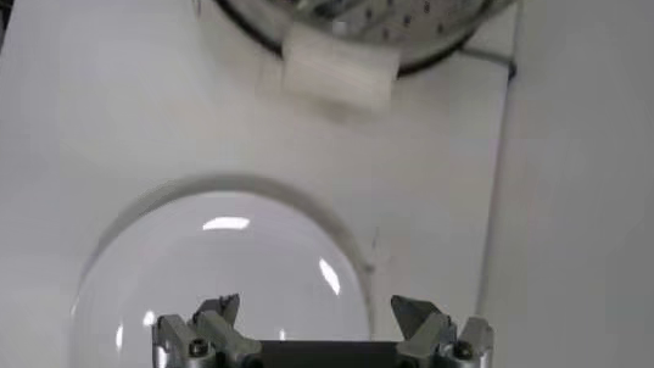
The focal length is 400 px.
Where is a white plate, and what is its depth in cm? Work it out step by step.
Position in the image: (222, 244)
Opposite edges: (72, 359), (332, 241)
Size in the image = √((332 − 72)² + (359 − 241)²) = 286 px
Real size ≈ 29.4 cm
Distance = focal length × real size ÷ size in the image = 400 × 29.4 ÷ 286 = 41.1 cm
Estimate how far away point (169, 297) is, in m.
0.428
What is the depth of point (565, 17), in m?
0.462
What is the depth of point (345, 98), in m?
0.285
